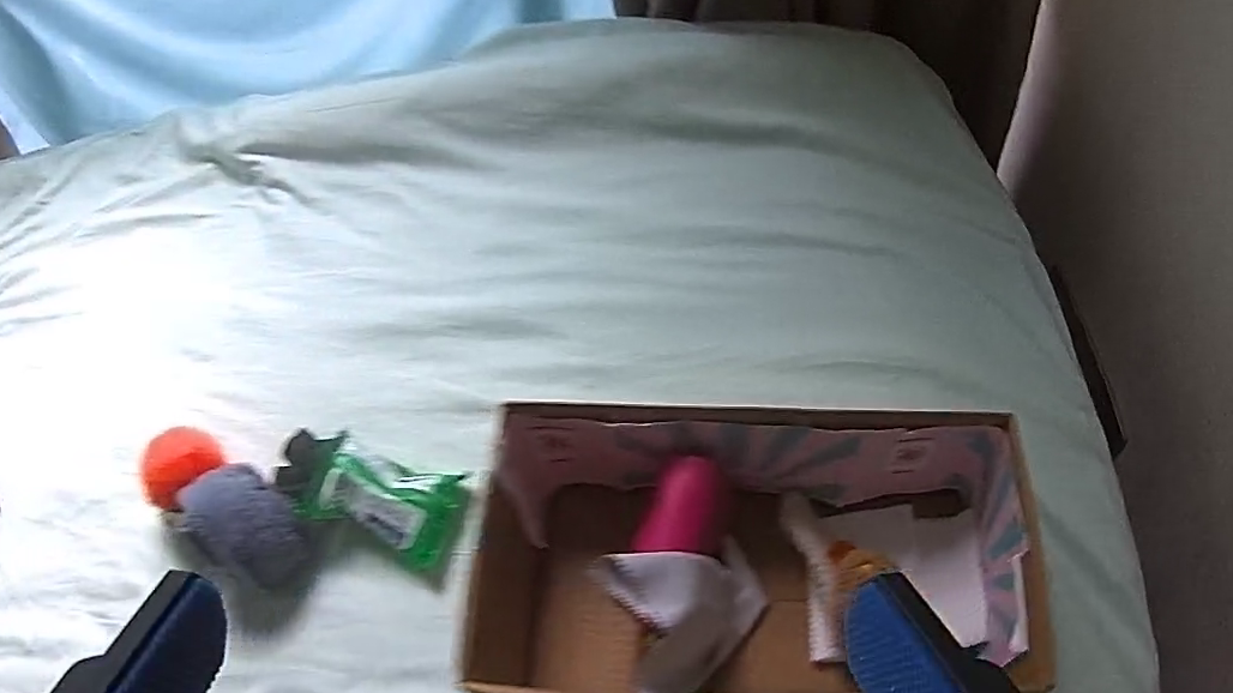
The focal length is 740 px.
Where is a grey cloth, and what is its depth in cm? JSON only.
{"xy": [683, 620], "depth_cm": 37.8}
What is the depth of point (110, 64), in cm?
105.6
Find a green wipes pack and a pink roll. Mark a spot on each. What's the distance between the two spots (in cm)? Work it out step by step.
Green wipes pack: at (389, 502), depth: about 49.2 cm
Pink roll: at (683, 502), depth: about 41.2 cm
Offset in the image plane: about 18.4 cm
Depth offset = 49.2 - 41.2 = 8.0 cm
Total distance = sqrt(offset in the image plane^2 + depth offset^2) = sqrt(18.4^2 + 8.0^2) = 20.1 cm
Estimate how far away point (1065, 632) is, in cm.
37.1
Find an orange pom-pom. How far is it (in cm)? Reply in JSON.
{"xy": [184, 464], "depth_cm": 51.1}
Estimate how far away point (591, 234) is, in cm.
63.3
